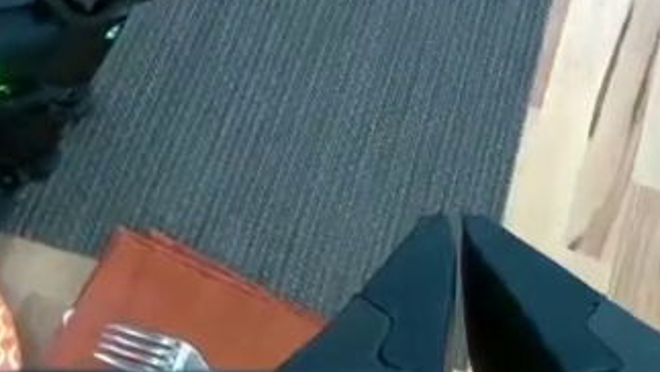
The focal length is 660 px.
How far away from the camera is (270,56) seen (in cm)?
53.0

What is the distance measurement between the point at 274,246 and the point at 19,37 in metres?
0.243

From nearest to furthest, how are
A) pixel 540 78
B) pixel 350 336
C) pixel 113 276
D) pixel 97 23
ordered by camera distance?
pixel 350 336 → pixel 97 23 → pixel 113 276 → pixel 540 78

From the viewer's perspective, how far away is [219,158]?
505mm

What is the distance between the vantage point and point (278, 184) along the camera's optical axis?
50.5 cm

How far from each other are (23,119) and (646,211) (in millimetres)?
466

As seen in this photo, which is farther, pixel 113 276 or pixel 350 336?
pixel 113 276

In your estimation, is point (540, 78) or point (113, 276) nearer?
point (113, 276)

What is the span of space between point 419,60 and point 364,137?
0.277 ft

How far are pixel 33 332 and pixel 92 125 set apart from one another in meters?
0.149

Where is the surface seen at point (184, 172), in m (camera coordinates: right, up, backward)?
(-0.107, 0.011, -0.500)

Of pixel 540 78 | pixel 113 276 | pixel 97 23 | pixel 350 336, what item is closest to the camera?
pixel 350 336

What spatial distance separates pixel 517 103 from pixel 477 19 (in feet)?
0.271

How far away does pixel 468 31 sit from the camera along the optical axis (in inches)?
21.86

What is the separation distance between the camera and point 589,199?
534mm

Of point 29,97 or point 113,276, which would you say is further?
point 113,276

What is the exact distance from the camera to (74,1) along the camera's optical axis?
314mm

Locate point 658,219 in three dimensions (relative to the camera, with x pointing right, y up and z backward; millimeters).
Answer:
(275, -28, -537)

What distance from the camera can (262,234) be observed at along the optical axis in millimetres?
495

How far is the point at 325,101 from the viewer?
52.6 cm

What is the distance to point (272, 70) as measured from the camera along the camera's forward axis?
1.729 feet

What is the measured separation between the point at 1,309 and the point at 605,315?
1.547ft

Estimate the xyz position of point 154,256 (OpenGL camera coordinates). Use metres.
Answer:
(-0.120, -0.048, -0.471)
